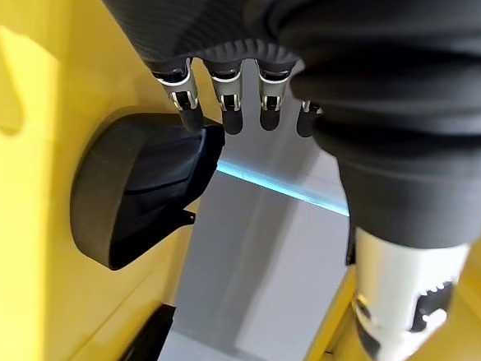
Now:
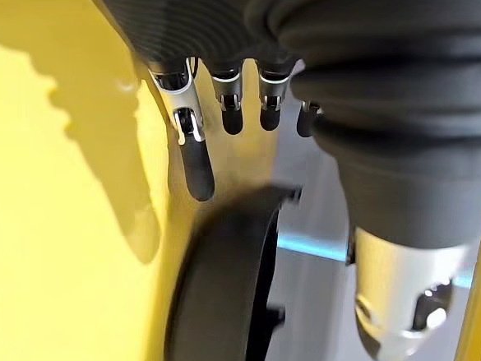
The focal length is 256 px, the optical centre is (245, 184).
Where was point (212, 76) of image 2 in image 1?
on the gripper
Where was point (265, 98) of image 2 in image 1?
on the gripper
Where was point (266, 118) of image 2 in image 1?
on the gripper
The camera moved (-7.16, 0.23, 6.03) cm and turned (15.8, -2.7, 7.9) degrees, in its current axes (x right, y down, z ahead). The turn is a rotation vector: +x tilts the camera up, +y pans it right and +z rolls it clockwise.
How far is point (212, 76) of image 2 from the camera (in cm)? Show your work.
Same point in image 1: it moves with the camera, so can't triangulate
Estimated depth: about 13.8 cm
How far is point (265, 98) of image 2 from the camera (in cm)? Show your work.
Same point in image 1: it moves with the camera, so can't triangulate
Estimated depth: about 15.6 cm
